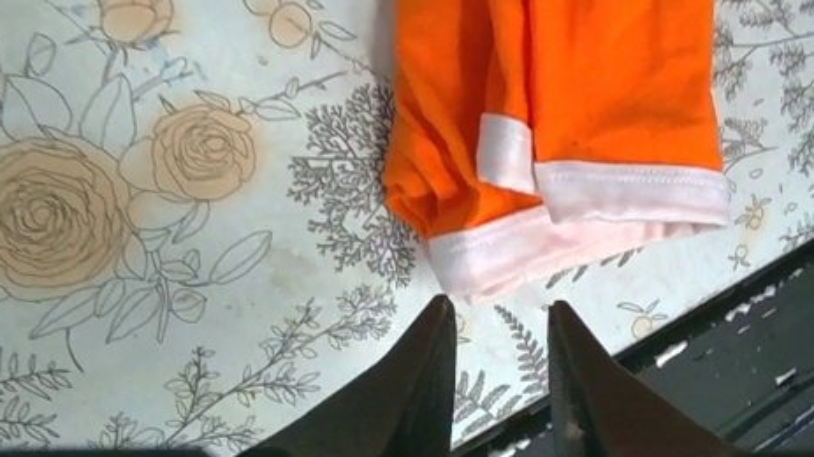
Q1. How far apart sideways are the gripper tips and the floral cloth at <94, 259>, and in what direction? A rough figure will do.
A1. 11 centimeters to the left

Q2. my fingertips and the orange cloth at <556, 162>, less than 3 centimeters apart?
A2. no

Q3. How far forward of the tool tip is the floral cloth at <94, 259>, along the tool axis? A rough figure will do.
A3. 4 centimeters

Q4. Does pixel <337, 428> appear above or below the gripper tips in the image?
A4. below

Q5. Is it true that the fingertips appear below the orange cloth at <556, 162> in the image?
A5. yes

